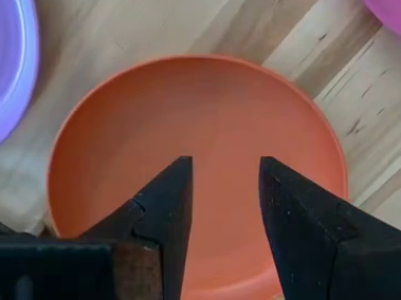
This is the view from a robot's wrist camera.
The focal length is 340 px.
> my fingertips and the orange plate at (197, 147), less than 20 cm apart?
Yes
